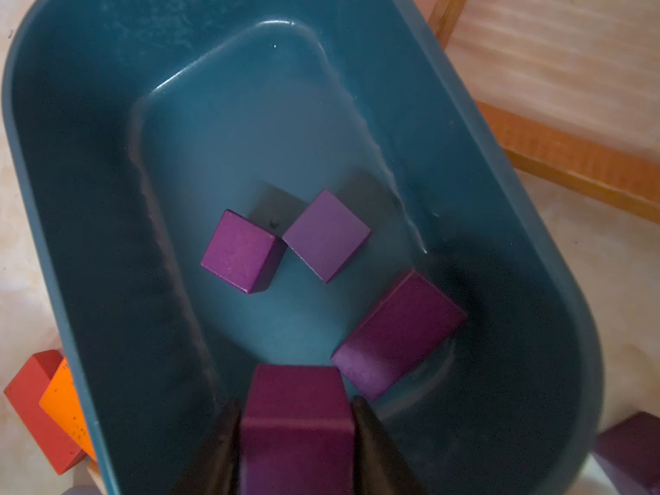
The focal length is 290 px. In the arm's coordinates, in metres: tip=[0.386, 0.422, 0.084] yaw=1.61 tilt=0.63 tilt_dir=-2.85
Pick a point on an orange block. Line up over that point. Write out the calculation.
Orange block: pixel (58, 401)
Spot straight below the gripper: (293, 415)
Offset right in the image: about -0.129 m
Offset up in the image: about -0.016 m (measured in the arm's xy plane; from this camera angle, the point appears above the landing spot)
Image right, in the arm's axes = (cos(yaw), sin(yaw)) = (cos(1.61), sin(1.61)) = (-0.039, 0.999)
Image up, in the arm's axes = (-sin(yaw), cos(yaw)) = (-0.999, -0.039)
Move = offset right * image right + offset up * image up = -0.129 * (-0.039, 0.999) + (-0.016) * (-0.999, -0.039) = (0.021, -0.128) m
Target = tip + move = (0.386, 0.422) + (0.021, -0.128) = (0.407, 0.294) m
Distance to move = sqrt(0.021^2 + (-0.128)^2) = 0.130 m
Lined up to begin with (within 0.02 m)? 0.130 >= 0.02, so no
